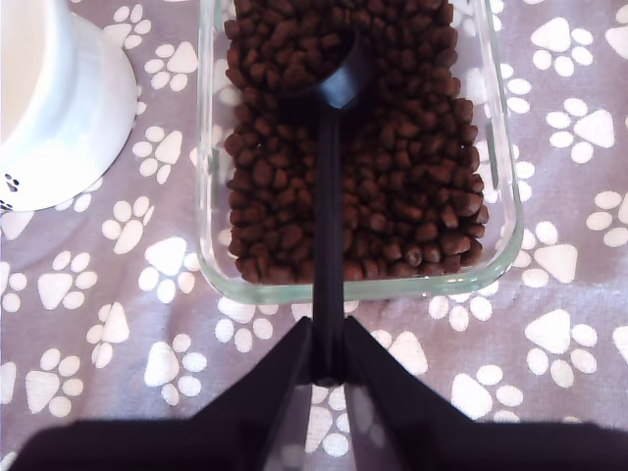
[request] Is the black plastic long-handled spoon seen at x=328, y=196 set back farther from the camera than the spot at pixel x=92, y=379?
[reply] No.
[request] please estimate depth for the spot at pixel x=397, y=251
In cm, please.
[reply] 16.9 cm.
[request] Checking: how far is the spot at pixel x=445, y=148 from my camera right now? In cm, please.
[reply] Close to 18.1 cm.
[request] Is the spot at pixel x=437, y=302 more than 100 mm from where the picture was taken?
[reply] Yes.
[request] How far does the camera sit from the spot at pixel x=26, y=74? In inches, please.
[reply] 7.5 in, roughly.
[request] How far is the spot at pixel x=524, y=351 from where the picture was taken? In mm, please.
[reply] Somewhere near 199 mm.
